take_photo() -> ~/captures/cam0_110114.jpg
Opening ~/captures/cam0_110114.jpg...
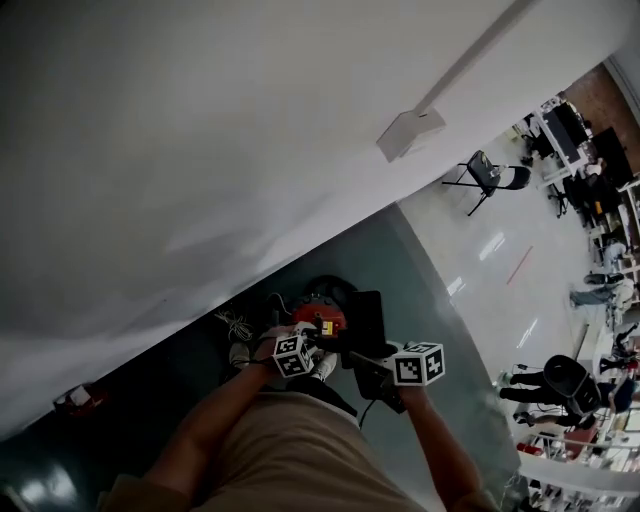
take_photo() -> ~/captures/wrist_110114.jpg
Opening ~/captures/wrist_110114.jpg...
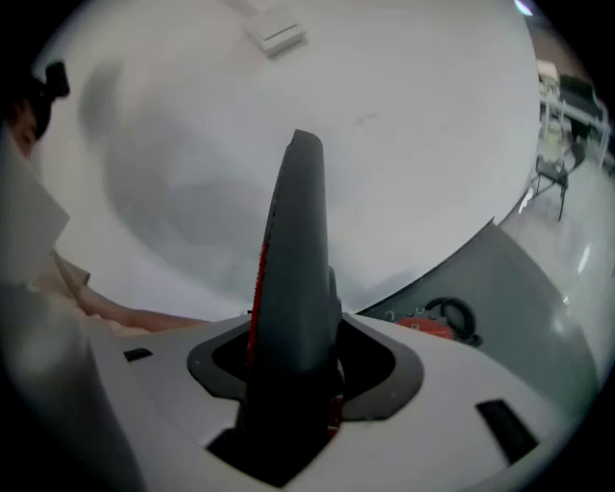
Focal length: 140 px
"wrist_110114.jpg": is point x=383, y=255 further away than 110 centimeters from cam no
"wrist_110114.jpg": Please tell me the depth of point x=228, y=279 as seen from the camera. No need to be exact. 51 centimeters
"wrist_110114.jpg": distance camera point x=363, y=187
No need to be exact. 38 centimeters
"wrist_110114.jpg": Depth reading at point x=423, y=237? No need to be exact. 59 centimeters
